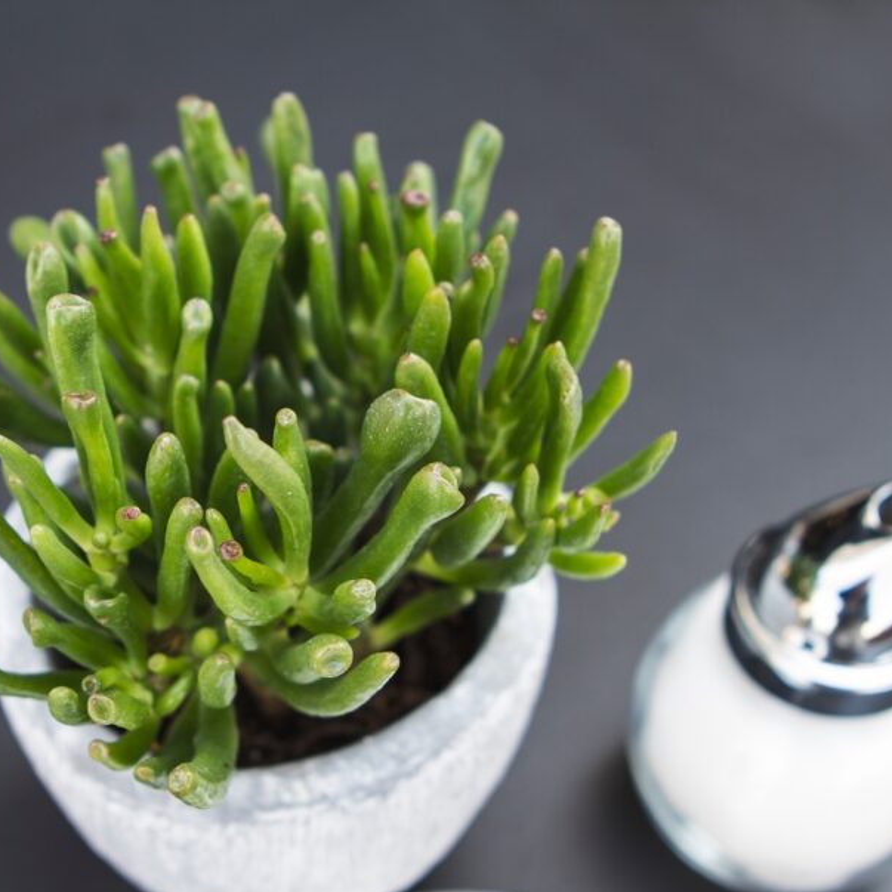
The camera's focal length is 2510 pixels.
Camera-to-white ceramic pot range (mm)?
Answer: 555 millimeters.
